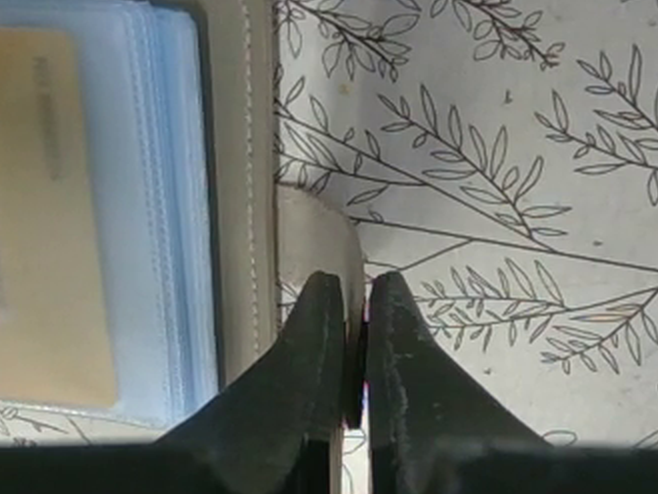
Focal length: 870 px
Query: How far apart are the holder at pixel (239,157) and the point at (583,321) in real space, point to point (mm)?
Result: 73 mm
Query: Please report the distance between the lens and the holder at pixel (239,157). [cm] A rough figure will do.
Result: 17 cm
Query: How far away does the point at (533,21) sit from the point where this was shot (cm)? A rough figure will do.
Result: 14 cm
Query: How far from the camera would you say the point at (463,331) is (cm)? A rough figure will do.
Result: 17 cm
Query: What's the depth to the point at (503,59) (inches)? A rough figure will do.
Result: 6 in
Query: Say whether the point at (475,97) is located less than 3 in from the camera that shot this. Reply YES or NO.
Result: NO
